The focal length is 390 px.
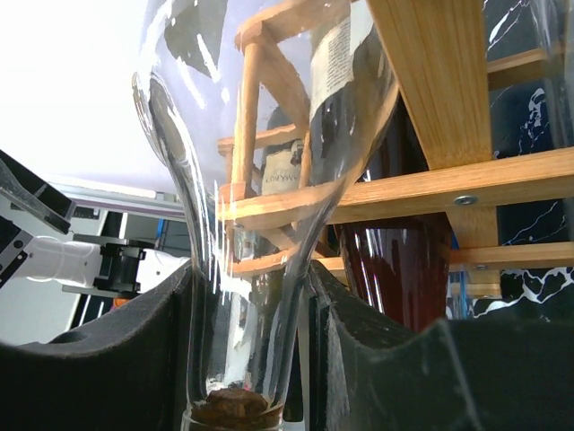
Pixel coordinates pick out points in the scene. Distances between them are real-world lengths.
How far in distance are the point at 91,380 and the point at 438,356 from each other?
0.042 meters

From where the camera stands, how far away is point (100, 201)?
823 mm

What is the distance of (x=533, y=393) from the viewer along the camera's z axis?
3.1 centimetres

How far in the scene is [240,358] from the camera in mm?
107

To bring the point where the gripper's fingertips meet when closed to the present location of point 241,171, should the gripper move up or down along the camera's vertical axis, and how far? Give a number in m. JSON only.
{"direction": "up", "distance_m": 0.031}

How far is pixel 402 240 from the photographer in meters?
0.192

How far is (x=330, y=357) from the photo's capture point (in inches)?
2.85

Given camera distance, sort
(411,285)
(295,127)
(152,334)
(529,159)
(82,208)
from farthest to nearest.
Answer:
(82,208) → (411,285) → (529,159) → (295,127) → (152,334)

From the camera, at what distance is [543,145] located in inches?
11.80

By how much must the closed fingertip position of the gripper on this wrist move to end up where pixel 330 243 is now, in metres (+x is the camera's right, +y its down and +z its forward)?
(0.043, 0.000, 0.119)

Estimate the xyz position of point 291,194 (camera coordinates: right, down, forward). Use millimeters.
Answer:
(1, -6, 103)

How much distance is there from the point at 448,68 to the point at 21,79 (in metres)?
0.736

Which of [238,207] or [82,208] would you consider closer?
[238,207]

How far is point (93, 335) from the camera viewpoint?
0.235ft

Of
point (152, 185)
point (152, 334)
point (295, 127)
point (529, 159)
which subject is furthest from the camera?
point (152, 185)

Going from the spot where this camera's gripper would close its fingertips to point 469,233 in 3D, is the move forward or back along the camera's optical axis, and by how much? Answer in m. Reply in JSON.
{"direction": "forward", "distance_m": 0.048}

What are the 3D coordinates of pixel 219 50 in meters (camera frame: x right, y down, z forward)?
(-0.017, -0.041, 0.097)

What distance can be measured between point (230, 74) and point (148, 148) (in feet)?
2.306

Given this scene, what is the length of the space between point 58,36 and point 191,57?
60.0cm

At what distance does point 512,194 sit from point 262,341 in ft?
0.310

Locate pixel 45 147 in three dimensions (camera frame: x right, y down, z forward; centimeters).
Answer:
(-47.5, -13.3, 74.3)

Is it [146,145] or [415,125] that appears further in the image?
[146,145]

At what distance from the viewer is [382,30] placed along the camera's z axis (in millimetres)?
82

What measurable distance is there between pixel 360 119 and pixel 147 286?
1.743ft

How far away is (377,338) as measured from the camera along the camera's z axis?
0.071 metres

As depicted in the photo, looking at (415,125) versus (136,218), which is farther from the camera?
(136,218)

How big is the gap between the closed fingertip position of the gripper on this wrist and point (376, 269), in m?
0.078
